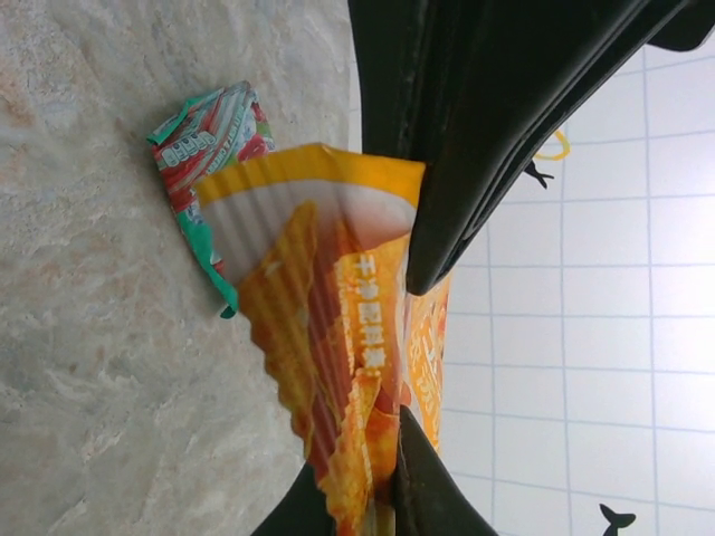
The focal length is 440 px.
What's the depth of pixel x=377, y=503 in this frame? Somewhere near 0.071 m.
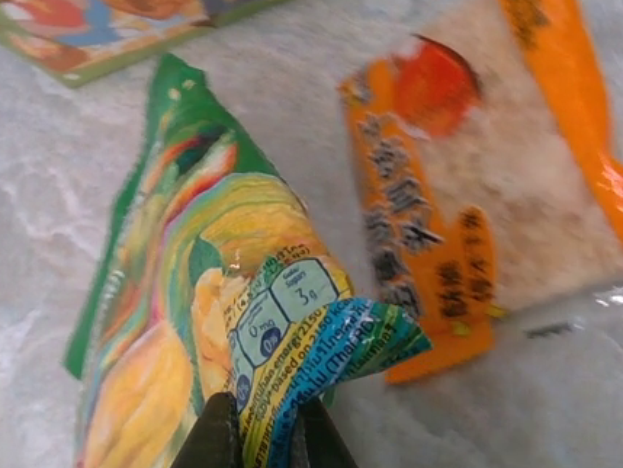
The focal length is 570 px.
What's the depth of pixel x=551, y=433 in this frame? Somewhere near 0.140 m.
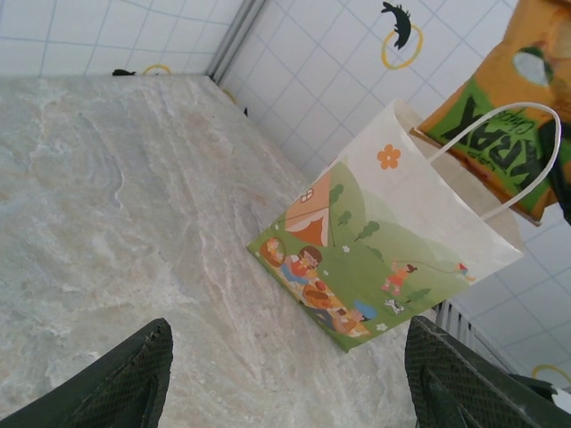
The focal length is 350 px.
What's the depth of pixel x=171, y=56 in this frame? Somewhere near 0.686 m.
